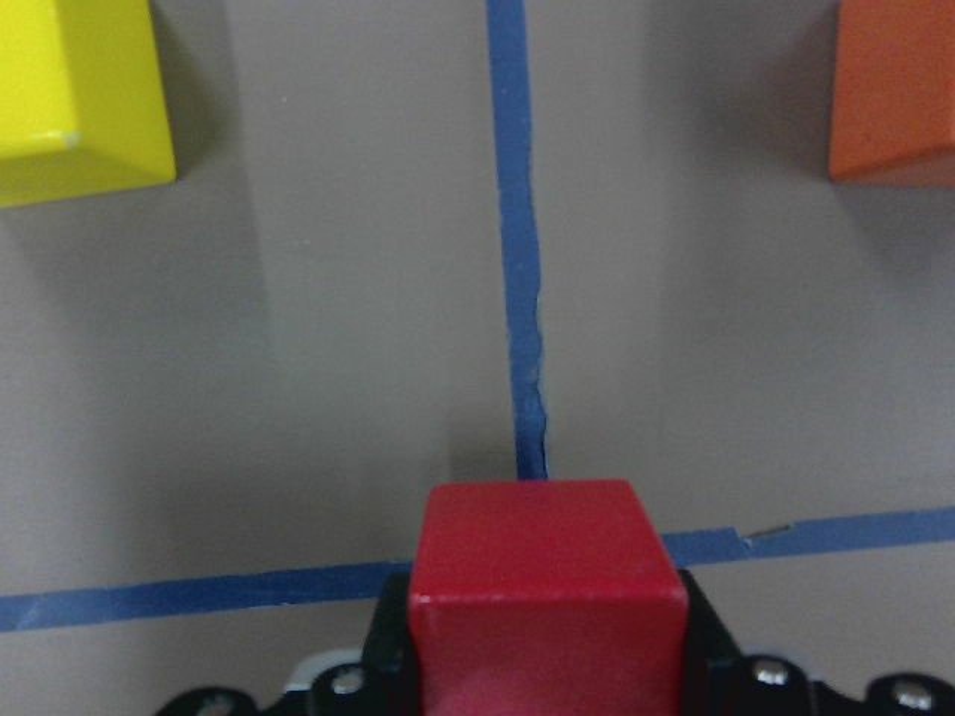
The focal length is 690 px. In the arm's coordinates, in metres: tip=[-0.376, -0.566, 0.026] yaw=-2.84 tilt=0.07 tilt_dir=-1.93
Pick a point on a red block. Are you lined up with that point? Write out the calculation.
Red block: at (548, 603)
Going straight down, the gripper lands at: (535, 608)
Offset right in the picture ≈ -0.002 m
Offset up in the picture ≈ 0.017 m
Picture right, in the arm's axes = (cos(yaw), sin(yaw)) = (cos(-2.84), sin(-2.84)) = (-0.955, -0.297)
Picture up, in the arm's axes = (-sin(yaw), cos(yaw)) = (0.297, -0.955)
Move = offset right × picture right + offset up × picture up = -0.002 × (-0.955, -0.297) + 0.017 × (0.297, -0.955) = (0.007, -0.016) m
Target = tip + move = (-0.376, -0.566) + (0.007, -0.016) = (-0.369, -0.582) m
Length of the move = √(0.007² + (-0.016)²) = 0.017 m
Lined up (within 0.02 m)? 0.017 < 0.02, so yes
